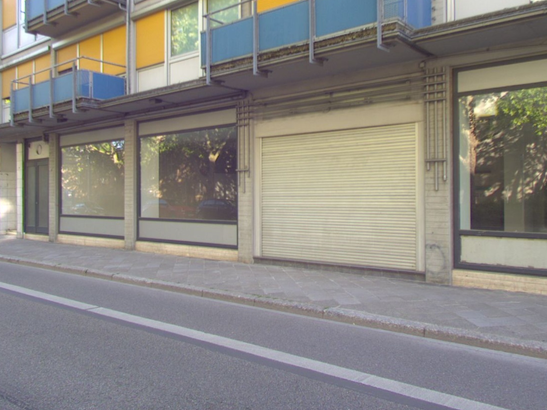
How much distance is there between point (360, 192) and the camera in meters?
9.09

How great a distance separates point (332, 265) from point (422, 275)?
5.38 feet

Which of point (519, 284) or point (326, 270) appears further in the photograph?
point (326, 270)

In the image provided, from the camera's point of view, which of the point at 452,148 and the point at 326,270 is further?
the point at 326,270

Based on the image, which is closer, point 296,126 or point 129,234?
point 296,126

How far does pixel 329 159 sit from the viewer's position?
9.41 meters

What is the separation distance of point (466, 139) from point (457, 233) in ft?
4.88

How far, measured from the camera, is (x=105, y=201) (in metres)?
16.7

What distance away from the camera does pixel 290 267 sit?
9.89 metres

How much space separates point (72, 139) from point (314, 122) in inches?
340

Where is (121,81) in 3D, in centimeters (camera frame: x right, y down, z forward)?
(-399, -314, 1269)

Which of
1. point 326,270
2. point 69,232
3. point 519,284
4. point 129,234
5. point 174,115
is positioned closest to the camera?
point 519,284

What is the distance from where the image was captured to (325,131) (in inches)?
374

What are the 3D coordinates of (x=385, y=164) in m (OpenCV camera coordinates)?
(1.91, -0.69, 8.79)

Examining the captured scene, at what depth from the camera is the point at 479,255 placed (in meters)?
7.94

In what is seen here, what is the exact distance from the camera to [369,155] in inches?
353

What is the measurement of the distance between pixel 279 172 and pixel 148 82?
4.80 metres

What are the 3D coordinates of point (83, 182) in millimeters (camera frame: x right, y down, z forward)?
(-6294, -714, 15950)

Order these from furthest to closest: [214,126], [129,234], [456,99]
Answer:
[129,234] → [214,126] → [456,99]

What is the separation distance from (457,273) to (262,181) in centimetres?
411

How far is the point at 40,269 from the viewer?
11.0 metres

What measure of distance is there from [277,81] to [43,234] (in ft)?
33.6

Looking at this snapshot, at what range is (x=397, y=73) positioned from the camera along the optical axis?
8.55 meters
